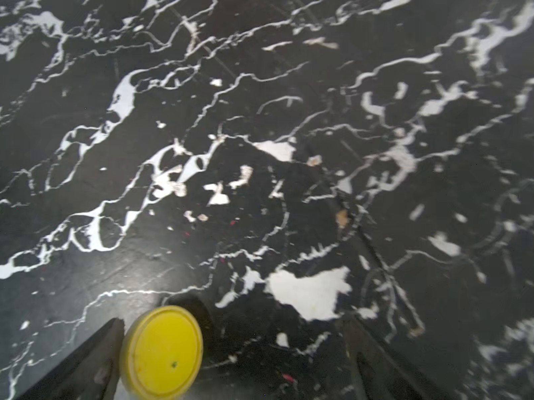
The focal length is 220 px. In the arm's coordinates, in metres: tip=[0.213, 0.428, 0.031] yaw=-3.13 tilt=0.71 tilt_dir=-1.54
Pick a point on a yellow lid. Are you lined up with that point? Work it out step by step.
Yellow lid: at (161, 360)
Going straight down, the gripper lands at: (237, 320)
Error right in the picture ≈ -0.028 m
Error up in the picture ≈ -0.007 m
Picture right, in the arm's axes = (cos(yaw), sin(yaw)) = (cos(-3.13), sin(-3.13)) = (-1.000, -0.012)
Picture up, in the arm's axes = (-sin(yaw), cos(yaw)) = (0.012, -1.000)
Move = error right · picture right + error up · picture up = -0.028 · (-1.000, -0.012) + (-0.007) · (0.012, -1.000) = (0.028, 0.007) m
Goal = tip + move = (0.213, 0.428) + (0.028, 0.007) = (0.241, 0.435) m
Distance to move = √(0.028² + 0.007²) = 0.029 m
Lined up (within 0.02 m)? 0.029 ≥ 0.02, so no
